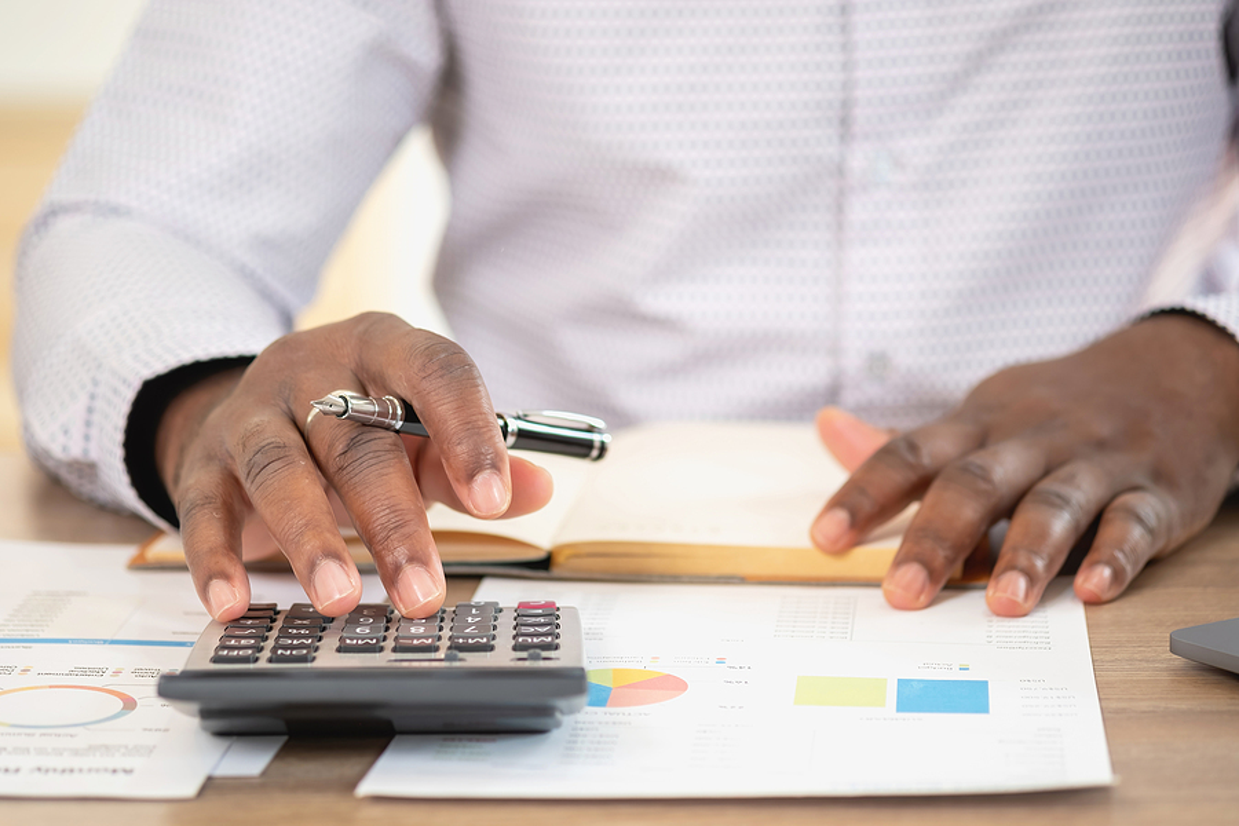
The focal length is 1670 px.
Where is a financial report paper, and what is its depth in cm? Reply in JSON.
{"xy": [786, 701], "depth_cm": 49.7}
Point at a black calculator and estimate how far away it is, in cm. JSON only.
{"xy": [386, 672], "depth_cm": 47.1}
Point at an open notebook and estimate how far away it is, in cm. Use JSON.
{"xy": [668, 512], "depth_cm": 63.5}
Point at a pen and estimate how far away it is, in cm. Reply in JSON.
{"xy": [511, 423], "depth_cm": 55.8}
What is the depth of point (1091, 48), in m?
0.803
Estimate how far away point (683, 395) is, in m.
0.871
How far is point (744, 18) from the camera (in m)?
0.811
